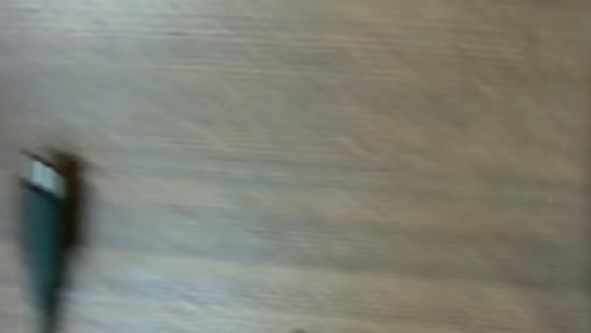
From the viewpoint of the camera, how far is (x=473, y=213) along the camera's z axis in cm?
14.1

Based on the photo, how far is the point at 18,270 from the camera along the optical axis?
17.6 centimetres

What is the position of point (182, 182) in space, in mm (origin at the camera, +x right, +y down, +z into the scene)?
(-26, 3, 156)

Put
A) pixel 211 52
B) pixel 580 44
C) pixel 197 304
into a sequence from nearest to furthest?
pixel 580 44 → pixel 211 52 → pixel 197 304

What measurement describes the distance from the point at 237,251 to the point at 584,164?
0.273 feet

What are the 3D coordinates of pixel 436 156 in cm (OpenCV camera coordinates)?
(3.1, -0.2, 13.8)

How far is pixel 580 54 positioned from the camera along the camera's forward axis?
0.403 ft

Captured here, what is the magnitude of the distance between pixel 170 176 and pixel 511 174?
79 millimetres

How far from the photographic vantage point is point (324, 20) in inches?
5.27

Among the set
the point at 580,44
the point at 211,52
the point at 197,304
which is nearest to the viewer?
the point at 580,44

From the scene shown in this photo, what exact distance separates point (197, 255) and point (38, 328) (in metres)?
0.052

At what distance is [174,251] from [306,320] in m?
0.036

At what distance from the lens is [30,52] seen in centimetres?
15.3

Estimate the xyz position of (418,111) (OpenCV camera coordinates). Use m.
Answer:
(0.027, -0.012, 0.136)

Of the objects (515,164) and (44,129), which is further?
(44,129)

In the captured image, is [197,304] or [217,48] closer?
[217,48]

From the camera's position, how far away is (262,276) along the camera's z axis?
0.160 meters

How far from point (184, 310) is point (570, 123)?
0.343ft

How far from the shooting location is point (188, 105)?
14.9cm

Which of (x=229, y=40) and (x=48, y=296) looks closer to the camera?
(x=229, y=40)

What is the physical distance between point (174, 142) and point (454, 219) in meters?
0.066

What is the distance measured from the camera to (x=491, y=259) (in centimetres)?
14.3

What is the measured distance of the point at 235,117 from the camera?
0.147 m
